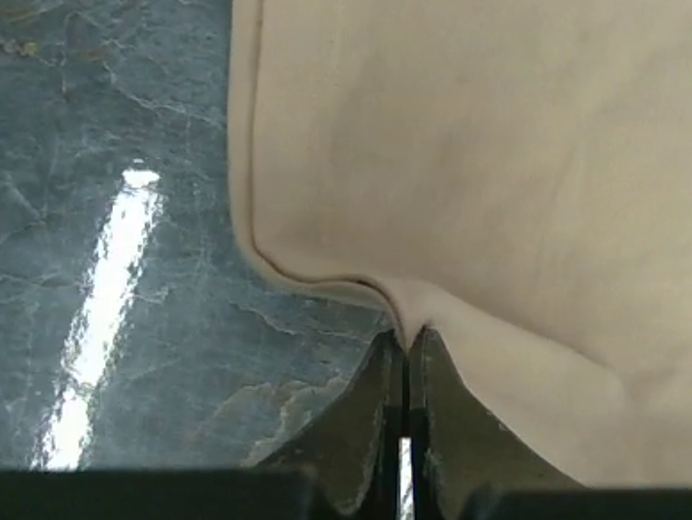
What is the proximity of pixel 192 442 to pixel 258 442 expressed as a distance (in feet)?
0.065

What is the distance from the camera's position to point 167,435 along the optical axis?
0.715 feet

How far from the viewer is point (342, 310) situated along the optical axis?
0.222 m

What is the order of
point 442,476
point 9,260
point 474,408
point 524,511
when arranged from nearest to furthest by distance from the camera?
point 524,511, point 442,476, point 474,408, point 9,260

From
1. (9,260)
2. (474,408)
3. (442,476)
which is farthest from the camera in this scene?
(9,260)

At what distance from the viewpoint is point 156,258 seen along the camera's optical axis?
0.213 metres

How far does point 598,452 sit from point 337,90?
14.7 centimetres

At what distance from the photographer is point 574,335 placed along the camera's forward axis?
0.230m

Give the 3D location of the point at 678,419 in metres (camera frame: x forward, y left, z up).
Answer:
(0.237, -0.118, -0.057)

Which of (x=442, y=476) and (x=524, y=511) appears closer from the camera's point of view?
(x=524, y=511)

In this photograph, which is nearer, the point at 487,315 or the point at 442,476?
the point at 442,476

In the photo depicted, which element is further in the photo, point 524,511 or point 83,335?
point 83,335

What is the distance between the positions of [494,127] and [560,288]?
57 mm

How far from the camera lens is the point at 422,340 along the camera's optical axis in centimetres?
13.2

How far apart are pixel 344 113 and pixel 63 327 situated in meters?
0.103

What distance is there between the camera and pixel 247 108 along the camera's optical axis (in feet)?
0.693

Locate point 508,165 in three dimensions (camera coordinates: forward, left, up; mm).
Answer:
(220, -52, 30)

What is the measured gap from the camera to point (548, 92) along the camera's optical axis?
0.219m

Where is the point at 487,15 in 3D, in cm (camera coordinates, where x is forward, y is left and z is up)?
(21.4, -4.4, 7.6)

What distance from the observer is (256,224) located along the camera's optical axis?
0.215m

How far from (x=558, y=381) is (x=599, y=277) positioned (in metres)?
0.037

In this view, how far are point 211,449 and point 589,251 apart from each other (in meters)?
0.136

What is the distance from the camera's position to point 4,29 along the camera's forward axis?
0.202m
